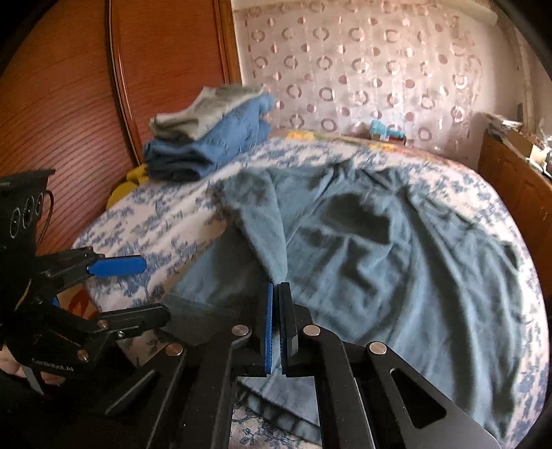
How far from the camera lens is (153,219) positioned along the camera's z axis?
27.0 cm

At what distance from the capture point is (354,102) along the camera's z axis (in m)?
1.649

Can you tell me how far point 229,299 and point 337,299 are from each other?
0.261 ft

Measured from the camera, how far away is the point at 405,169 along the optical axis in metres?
0.323

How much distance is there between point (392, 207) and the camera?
8.25 inches

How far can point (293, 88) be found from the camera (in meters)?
1.802

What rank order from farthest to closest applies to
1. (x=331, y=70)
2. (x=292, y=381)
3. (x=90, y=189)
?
1. (x=331, y=70)
2. (x=90, y=189)
3. (x=292, y=381)

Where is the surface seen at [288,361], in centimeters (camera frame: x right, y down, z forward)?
(0.6, 4.2, 6.5)

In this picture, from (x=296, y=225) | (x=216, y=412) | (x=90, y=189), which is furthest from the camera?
(x=90, y=189)

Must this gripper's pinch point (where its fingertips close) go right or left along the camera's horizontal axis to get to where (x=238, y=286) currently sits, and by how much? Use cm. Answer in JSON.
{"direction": "left", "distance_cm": 2.5}

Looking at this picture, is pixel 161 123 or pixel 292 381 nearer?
pixel 292 381

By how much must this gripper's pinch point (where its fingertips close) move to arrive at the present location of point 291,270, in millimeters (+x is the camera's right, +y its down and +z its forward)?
(15, -10, 48)

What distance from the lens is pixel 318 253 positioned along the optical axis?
186 mm

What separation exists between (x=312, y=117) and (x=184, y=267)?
2.201 m

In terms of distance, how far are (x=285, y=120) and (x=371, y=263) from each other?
7.561 feet

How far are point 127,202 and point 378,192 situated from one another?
41.1cm

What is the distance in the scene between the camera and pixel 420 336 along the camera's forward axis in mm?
118

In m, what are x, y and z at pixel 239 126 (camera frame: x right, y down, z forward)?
(-0.064, -0.213, 0.373)

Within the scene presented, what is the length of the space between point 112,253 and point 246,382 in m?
0.239

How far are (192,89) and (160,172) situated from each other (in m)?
0.882

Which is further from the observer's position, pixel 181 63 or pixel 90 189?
pixel 181 63

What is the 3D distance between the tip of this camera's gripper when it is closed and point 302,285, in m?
0.043

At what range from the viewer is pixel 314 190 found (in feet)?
0.797

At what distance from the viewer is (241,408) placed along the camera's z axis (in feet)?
0.330

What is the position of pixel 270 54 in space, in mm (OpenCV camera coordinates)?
(-24, -1867, 1606)

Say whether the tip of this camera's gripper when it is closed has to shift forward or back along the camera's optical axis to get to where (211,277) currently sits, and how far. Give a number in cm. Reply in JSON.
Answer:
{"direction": "forward", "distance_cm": 3.1}

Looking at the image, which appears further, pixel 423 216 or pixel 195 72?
pixel 195 72
